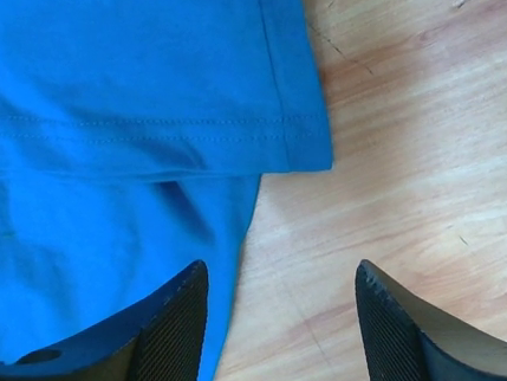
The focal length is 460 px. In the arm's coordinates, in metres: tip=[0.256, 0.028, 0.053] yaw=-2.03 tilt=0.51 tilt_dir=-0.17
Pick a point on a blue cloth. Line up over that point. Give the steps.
Blue cloth: at (108, 102)
Where the gripper would land: (299, 225)
Offset right in the picture: about -0.068 m
Offset up in the picture: about 0.051 m
Picture right, in the arm's axes = (cos(yaw), sin(yaw)) = (cos(-2.03), sin(-2.03)) = (-0.443, -0.896)
Picture up, in the arm's axes = (-sin(yaw), cos(yaw)) = (0.896, -0.443)
Move = offset right * picture right + offset up * picture up = -0.068 * (-0.443, -0.896) + 0.051 * (0.896, -0.443) = (0.076, 0.038) m
Target = tip + move = (0.256, 0.028) + (0.076, 0.038) = (0.332, 0.066) m
Distance to move = sqrt(0.076^2 + 0.038^2) = 0.085 m
Lined up before moving (within 0.02 m)? 0.085 >= 0.02, so no
